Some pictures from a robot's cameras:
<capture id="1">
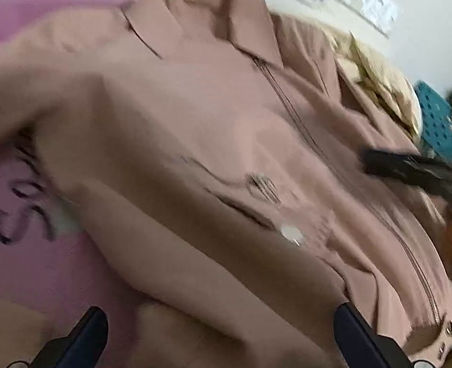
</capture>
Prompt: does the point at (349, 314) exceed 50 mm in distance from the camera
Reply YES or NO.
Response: YES.

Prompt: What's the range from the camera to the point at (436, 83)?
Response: ~899 mm.

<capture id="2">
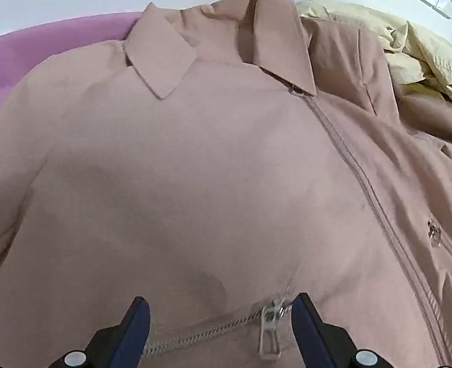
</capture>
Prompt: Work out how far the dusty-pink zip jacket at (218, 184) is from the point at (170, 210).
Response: ~40 mm.

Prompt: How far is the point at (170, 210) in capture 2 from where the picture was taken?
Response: ~183 mm.

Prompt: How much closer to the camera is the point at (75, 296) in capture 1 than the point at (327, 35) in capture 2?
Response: 174 mm.

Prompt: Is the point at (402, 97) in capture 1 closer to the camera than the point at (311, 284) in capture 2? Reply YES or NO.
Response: NO.

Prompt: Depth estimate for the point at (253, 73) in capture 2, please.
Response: ~314 mm.

